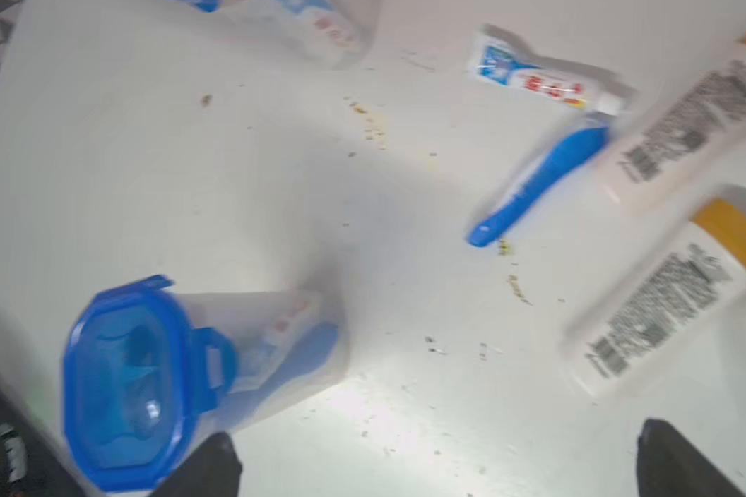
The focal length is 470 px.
Operator: Would a 20 cm advance of the TCP along its approach vector fall short of the lid at column 147, row 370? Write 1 for yes and 0 for no.
Robot: 0
Operator: In the left-right direction, how far is the yellow cap at column 722, row 220 from the fingers in cm? Use signs: + is left.
Robot: -16.0
Operator: Do we move right or left to line up with the lid at column 147, row 370?
Robot: left
Operator: Would the yellow cap at column 722, row 220 remain out ahead of the end effector after it moves 6.4 cm forward? Write 1 for yes and 0 for no.
Robot: 1
